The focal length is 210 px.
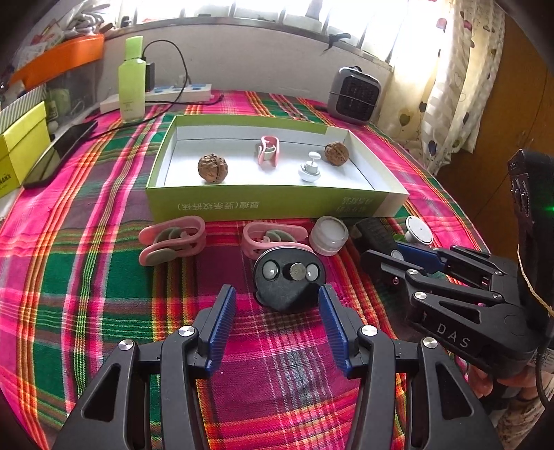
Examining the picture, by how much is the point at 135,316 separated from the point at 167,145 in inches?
6.18

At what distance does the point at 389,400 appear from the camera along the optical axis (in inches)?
1.59

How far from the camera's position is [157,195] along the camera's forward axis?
12.5 cm

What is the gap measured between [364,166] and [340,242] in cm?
15.8

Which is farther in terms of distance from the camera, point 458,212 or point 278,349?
point 458,212

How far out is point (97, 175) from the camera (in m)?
0.17

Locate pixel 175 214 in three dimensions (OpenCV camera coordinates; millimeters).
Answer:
(-73, -15, 141)

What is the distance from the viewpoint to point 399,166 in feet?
1.08

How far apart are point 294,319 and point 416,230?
0.13 metres

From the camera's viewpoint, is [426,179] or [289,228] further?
[426,179]

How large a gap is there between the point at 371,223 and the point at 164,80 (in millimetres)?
628

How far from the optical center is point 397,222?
8.38 inches

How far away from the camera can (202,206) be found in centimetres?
14.2

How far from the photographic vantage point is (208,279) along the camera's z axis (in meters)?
0.13

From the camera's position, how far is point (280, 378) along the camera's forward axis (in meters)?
0.10

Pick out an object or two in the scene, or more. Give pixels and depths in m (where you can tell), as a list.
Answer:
- green-walled box [277,204]: 0.160 m
- phone [62,152]

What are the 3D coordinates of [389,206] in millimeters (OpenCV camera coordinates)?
(116, -30, 198)

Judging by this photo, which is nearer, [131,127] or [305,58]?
[131,127]
